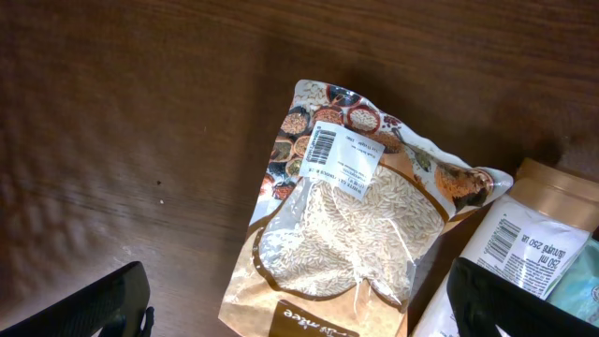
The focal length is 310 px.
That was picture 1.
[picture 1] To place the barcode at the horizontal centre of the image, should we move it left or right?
left
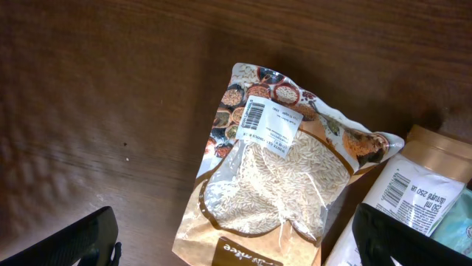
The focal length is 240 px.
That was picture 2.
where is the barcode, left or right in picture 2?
right
